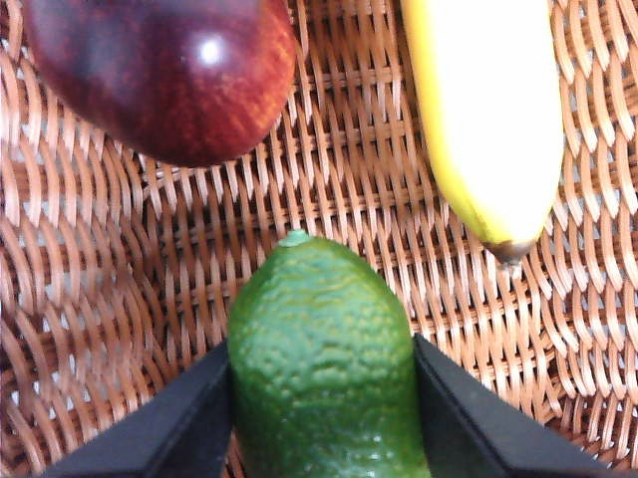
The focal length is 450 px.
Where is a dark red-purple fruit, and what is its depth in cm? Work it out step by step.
Position in the image: (160, 75)
Opposite edges: (47, 83), (290, 83)
Apparent size = 290 - 47 = 243 px
Actual size ≈ 5.8 cm
Depth = focal length × actual size / apparent size = 450 × 5.8 / 243 = 10.7 cm
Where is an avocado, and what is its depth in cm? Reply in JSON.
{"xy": [319, 369], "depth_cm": 9.1}
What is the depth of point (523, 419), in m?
0.080
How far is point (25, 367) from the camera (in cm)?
10.7
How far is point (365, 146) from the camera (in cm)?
16.0
